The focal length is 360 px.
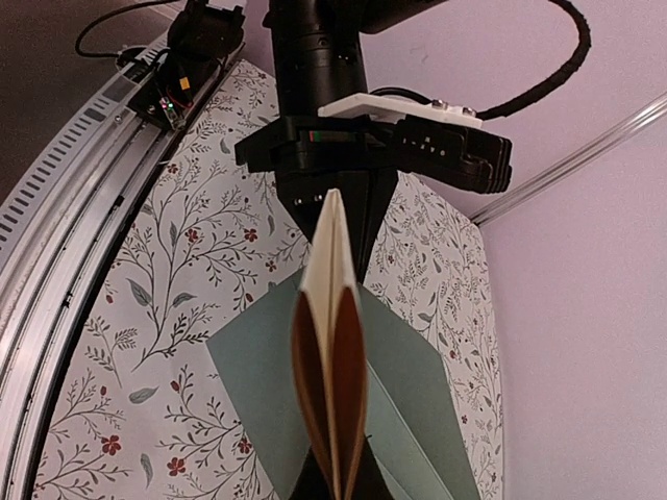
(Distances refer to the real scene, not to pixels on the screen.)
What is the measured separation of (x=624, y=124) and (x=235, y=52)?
868 millimetres

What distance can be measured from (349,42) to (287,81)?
0.146ft

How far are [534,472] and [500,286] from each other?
429 mm

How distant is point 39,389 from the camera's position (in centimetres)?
21.3

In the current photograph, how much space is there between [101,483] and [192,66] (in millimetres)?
483

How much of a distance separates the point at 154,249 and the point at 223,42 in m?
0.262

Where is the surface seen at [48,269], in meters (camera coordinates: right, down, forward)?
(-0.269, 0.021, 0.259)

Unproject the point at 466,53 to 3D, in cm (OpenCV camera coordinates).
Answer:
(25.1, -36.9, 57.8)

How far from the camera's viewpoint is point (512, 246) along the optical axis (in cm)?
79.8

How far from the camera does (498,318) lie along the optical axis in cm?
74.3

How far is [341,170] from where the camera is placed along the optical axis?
0.589 ft

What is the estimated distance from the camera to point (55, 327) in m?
0.245

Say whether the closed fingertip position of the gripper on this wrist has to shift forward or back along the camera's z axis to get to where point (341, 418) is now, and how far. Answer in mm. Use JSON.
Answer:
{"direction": "back", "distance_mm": 20}

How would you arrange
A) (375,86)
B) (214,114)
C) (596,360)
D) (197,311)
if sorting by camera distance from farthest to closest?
(375,86) > (596,360) > (214,114) > (197,311)

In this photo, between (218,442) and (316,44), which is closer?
(316,44)

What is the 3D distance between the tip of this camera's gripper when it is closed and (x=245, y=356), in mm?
162

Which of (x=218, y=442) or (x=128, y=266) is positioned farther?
(x=128, y=266)

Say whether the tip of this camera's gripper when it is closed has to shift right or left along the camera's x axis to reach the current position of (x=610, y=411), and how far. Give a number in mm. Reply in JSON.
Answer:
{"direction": "right", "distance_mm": 482}

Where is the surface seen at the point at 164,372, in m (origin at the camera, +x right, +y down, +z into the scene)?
(-0.161, 0.118, 0.296)

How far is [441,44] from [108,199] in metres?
0.603

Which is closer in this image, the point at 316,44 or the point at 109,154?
the point at 316,44

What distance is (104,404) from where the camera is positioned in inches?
9.70

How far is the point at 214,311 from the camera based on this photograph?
0.358 meters

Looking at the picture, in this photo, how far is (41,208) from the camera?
27.2 centimetres

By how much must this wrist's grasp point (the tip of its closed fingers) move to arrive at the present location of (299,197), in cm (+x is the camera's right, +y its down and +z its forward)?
(-2.2, -8.2, 11.5)

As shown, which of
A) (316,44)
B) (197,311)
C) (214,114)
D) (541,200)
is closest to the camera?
(316,44)

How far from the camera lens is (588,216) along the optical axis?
0.650 metres
